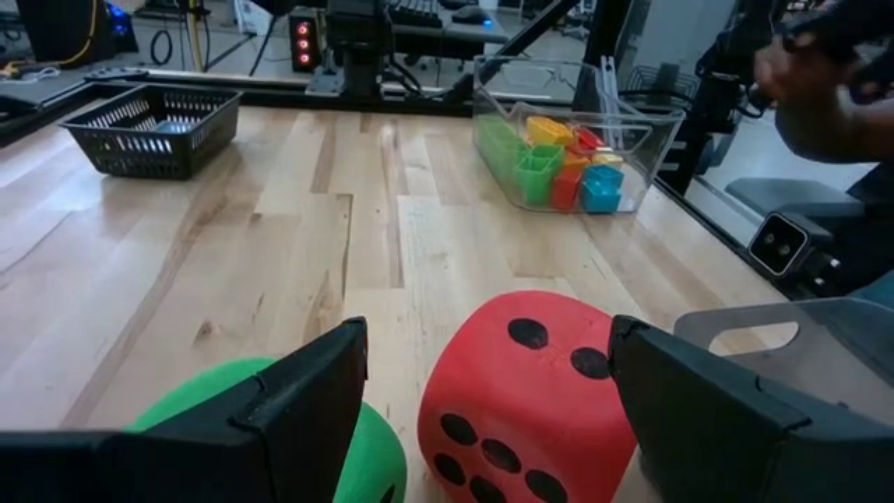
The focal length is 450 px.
To place the red die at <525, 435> at the black basket at <150, 137>, would a person move it down or up in the picture?
(A) up
(B) down
-> A
Which way along the image's horizontal axis does the black basket at <150, 137> need to go to meet the red die? Choose left or right.
(A) left
(B) right
-> B
To get the black basket at <150, 137> over to the red die, would it have to move closer to the camera or farther from the camera?
(A) farther
(B) closer
-> B
